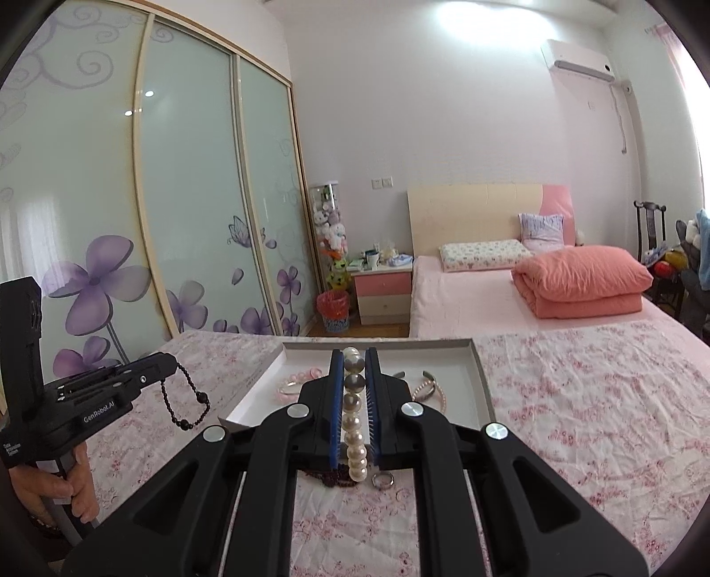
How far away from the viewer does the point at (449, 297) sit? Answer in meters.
1.40 m
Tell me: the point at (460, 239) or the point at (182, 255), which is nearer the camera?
the point at (182, 255)
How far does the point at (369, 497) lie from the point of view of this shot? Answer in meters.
0.21 m
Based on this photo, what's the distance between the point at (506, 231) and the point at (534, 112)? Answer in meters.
1.16 m
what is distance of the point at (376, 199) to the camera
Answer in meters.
2.24 m
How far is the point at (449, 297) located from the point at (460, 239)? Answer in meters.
0.90 m
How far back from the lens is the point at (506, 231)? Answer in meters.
1.97 m
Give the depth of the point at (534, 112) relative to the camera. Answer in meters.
1.63 m
